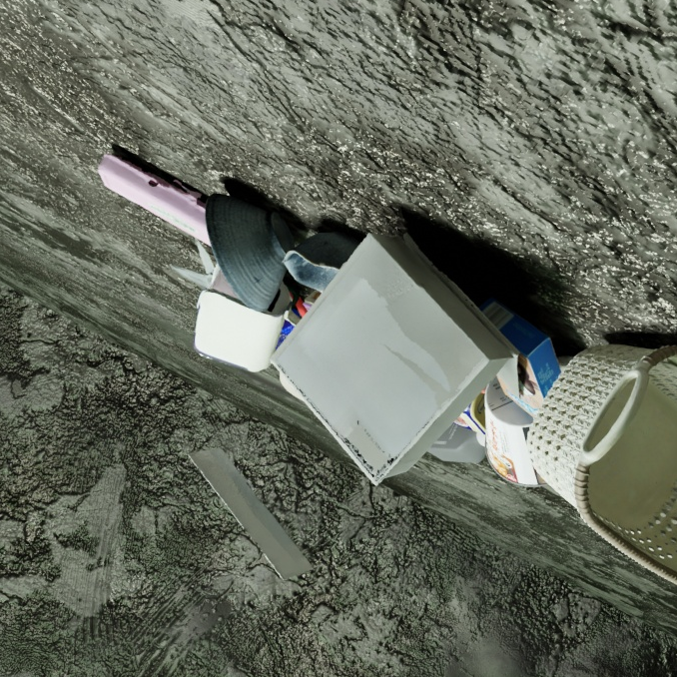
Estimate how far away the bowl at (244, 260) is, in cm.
99.8
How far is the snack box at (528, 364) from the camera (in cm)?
95.1
